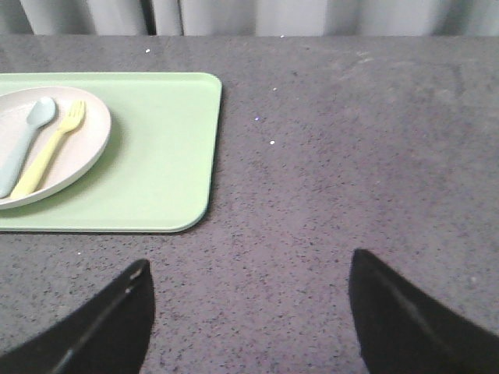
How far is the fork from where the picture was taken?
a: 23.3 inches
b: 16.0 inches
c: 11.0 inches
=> b
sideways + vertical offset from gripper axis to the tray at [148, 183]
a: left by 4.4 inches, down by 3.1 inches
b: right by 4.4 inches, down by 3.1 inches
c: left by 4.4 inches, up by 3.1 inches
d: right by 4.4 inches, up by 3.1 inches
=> a
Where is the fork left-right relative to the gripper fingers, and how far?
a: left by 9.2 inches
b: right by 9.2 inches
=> a
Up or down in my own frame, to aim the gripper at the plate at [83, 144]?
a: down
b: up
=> a
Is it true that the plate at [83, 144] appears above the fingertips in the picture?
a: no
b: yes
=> b
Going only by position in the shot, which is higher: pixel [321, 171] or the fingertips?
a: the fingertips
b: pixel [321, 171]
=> b
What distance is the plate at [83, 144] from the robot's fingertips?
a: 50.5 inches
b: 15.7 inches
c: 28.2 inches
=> b
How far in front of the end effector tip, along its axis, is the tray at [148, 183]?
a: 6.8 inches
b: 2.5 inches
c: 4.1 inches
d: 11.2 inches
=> d
